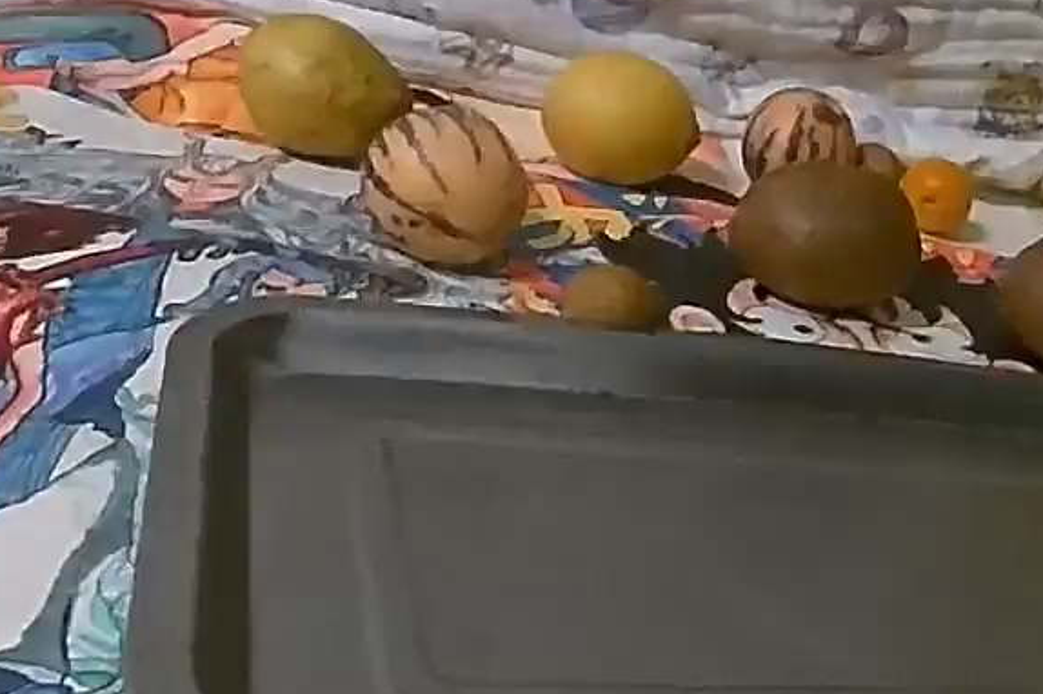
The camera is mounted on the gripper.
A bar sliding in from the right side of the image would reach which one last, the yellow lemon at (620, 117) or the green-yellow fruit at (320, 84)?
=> The green-yellow fruit
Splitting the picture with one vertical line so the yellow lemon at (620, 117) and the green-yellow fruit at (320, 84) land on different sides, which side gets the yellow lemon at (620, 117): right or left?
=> Right
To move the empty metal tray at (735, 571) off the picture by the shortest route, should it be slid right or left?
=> Right
